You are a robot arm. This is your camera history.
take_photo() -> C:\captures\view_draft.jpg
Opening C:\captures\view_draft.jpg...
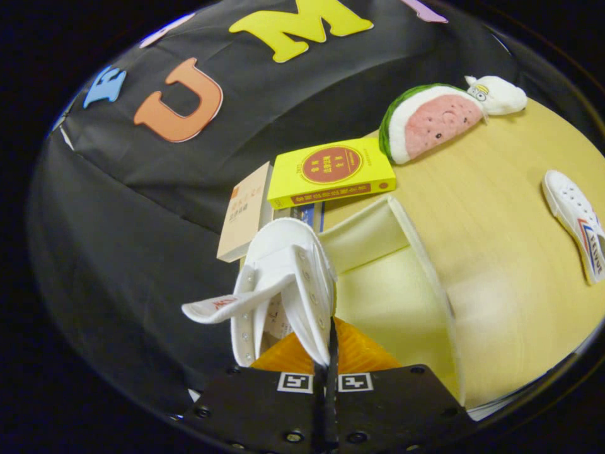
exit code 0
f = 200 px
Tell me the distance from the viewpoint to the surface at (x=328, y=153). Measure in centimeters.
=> It's roughly 45.0 centimetres from the lens.
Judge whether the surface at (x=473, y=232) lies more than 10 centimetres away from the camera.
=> Yes.
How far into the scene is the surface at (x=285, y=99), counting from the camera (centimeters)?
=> Maybe 52.3 centimetres.
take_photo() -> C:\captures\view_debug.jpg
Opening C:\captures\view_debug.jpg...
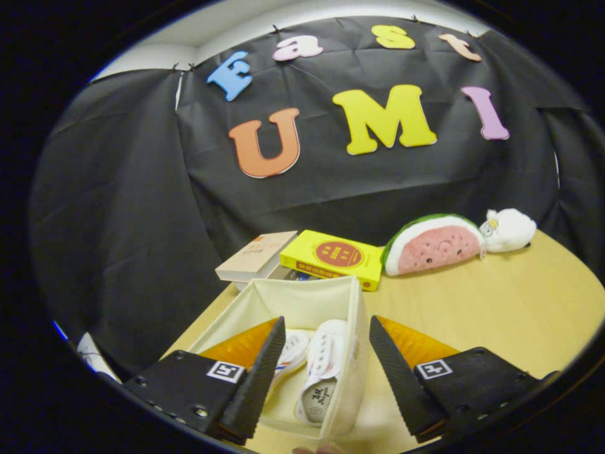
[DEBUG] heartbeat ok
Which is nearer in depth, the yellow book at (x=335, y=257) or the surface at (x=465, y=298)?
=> It looks like the surface at (x=465, y=298) is nearer.
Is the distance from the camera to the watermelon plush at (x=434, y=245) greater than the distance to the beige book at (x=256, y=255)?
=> No.
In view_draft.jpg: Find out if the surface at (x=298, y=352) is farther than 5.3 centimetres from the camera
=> Yes.
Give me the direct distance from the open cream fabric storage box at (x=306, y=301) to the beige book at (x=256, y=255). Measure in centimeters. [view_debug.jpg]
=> The distance is about 29.8 centimetres.
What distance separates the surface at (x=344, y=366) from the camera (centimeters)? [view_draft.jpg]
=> 7.8 centimetres.
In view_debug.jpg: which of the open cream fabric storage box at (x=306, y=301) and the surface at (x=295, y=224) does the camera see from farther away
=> The surface at (x=295, y=224) is deeper.
